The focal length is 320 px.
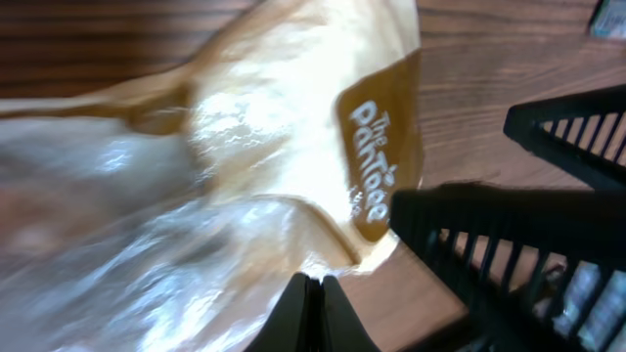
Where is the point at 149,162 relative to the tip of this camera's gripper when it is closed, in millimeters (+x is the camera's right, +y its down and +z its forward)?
(-62, -39, 25)

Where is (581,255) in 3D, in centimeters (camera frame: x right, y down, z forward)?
(5.1, 1.5, 6.0)

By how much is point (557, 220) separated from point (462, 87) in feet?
0.44

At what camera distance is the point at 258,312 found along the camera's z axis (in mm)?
178

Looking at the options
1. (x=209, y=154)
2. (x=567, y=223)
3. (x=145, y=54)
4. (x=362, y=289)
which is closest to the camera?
(x=567, y=223)

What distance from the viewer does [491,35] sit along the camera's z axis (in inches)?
6.63

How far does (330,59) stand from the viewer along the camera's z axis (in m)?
0.13

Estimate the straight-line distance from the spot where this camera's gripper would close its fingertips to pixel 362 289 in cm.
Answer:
15.9

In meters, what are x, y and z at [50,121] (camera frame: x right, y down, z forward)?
(-0.085, -0.018, 0.101)

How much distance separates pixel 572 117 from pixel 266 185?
0.14m

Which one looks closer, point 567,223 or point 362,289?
point 567,223

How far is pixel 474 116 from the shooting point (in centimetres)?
19.6

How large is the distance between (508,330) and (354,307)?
0.18 metres

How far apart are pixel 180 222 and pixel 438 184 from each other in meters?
0.16

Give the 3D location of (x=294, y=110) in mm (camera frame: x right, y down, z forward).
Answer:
(-9, -28, 137)

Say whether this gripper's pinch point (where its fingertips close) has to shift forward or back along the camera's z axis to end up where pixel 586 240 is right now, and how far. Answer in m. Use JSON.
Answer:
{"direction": "back", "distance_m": 0.036}

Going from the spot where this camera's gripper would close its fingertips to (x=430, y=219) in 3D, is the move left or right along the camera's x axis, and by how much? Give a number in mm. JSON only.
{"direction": "right", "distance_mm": 34}

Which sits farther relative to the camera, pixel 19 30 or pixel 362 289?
pixel 362 289

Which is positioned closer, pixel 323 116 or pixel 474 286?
pixel 474 286

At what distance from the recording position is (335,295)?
7.6 cm

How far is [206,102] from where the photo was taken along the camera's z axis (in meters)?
0.12

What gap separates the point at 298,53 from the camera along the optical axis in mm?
128

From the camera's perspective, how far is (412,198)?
96 mm

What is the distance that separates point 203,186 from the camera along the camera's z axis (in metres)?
0.13

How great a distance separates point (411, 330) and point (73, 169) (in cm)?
32.1

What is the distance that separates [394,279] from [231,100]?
196 mm

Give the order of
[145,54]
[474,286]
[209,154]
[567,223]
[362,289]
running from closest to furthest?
[567,223] → [474,286] → [145,54] → [209,154] → [362,289]
